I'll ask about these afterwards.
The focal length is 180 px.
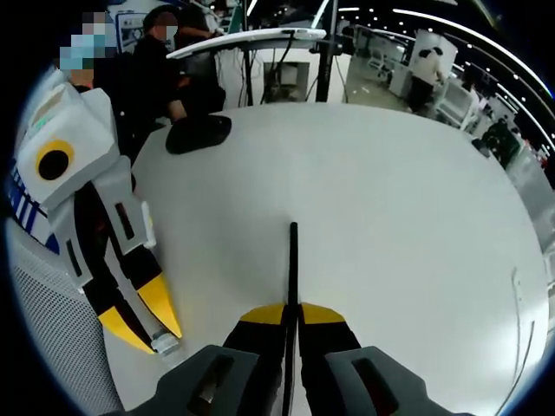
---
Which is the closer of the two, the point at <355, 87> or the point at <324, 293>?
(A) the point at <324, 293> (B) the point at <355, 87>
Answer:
(A) the point at <324, 293>
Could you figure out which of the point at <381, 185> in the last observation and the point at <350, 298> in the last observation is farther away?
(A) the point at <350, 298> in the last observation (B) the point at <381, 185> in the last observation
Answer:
(B) the point at <381, 185> in the last observation
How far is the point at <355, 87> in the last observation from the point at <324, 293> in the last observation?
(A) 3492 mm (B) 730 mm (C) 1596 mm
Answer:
(A) 3492 mm
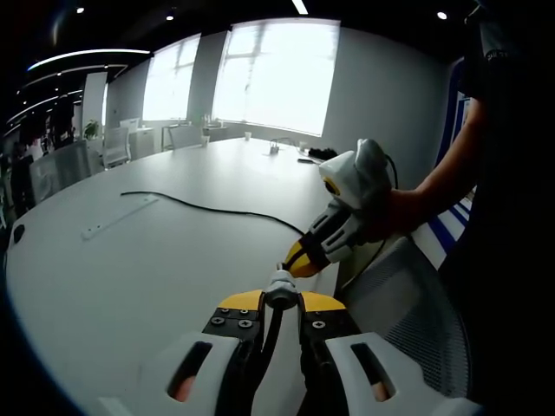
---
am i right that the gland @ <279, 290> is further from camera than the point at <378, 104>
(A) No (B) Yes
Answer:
(A) No
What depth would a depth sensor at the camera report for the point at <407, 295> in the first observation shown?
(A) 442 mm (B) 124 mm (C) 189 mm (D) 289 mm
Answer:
(B) 124 mm
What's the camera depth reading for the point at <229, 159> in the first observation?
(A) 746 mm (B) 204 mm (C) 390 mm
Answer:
(B) 204 mm
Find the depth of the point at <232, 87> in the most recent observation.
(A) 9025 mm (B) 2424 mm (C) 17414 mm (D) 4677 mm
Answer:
(B) 2424 mm
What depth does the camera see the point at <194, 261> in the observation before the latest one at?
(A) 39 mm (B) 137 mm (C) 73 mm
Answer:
(B) 137 mm
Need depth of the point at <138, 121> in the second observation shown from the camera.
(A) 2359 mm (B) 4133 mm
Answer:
(A) 2359 mm
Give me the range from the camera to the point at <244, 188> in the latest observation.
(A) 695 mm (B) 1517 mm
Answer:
(A) 695 mm
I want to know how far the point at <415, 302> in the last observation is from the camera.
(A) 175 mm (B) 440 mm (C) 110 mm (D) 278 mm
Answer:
(A) 175 mm
